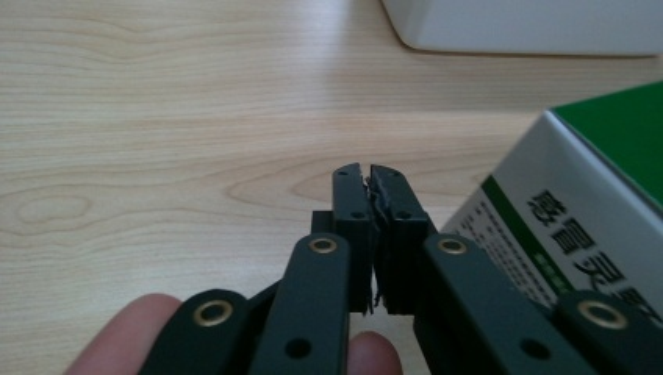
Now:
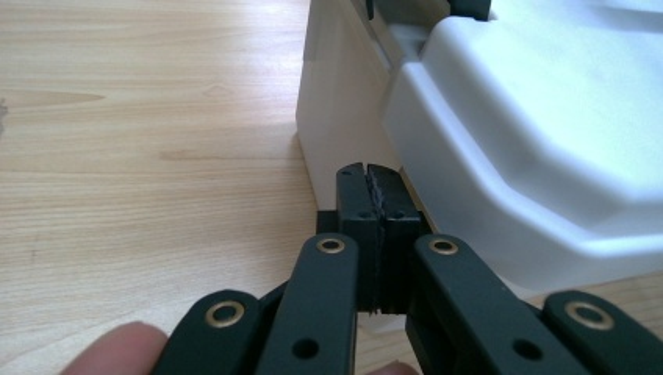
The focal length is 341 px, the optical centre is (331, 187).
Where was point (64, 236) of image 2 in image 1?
out of view
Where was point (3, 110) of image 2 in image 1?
out of view
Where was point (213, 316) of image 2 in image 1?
on the gripper
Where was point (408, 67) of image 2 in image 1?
out of view
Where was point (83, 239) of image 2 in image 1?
out of view
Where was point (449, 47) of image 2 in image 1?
out of view
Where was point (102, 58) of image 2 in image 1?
out of view
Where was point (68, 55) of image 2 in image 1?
out of view
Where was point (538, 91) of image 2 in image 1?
out of view
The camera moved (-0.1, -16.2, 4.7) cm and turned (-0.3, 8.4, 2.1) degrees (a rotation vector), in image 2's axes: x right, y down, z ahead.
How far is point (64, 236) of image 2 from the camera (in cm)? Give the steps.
Match in image 1: out of view, so can't triangulate
Depth ~ 16.8 cm
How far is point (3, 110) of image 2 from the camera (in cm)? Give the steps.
Match in image 1: out of view, so can't triangulate
Depth ~ 20.0 cm
